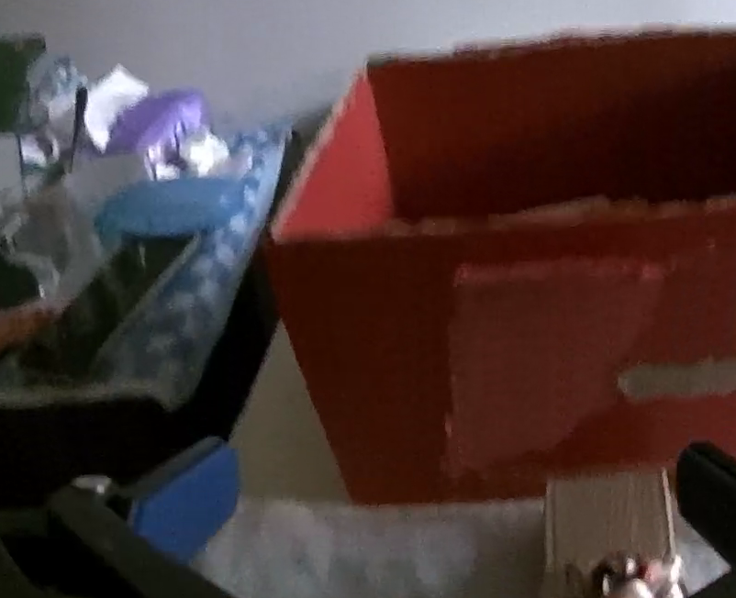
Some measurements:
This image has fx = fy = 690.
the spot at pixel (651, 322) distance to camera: 20.8 cm
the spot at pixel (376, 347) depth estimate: 23.4 cm
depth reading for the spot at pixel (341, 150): 32.4 cm
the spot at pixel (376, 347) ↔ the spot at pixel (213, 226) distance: 36.7 cm
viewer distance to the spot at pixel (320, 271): 21.7 cm
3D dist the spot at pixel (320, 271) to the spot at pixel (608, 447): 12.7 cm
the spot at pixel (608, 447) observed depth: 24.6 cm
